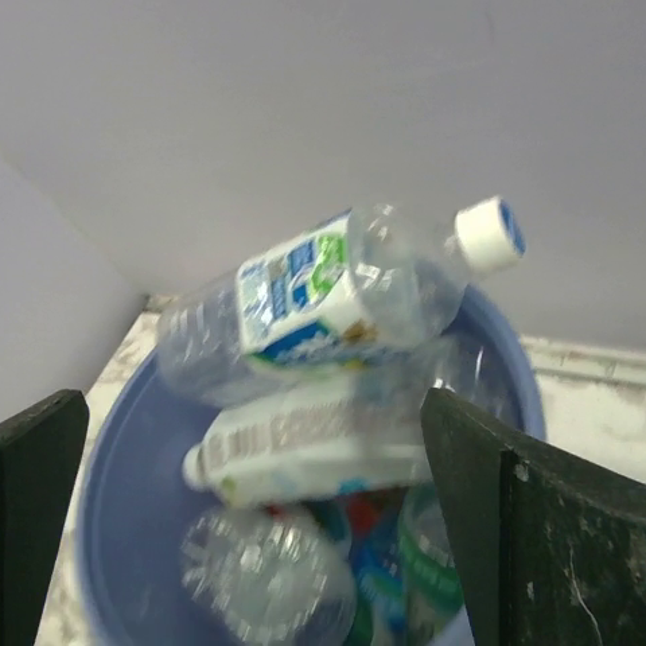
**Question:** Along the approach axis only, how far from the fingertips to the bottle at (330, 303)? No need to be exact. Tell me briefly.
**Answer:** The bottle at (330, 303) is 9 cm ahead.

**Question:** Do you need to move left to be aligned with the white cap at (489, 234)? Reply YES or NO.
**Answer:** NO.

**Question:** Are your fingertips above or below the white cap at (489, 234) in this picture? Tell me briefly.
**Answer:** In the picture, the fingertips are below the white cap at (489, 234).

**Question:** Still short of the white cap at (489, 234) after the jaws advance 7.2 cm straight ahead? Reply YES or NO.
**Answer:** YES.

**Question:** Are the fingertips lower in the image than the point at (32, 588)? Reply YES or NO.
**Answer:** NO.

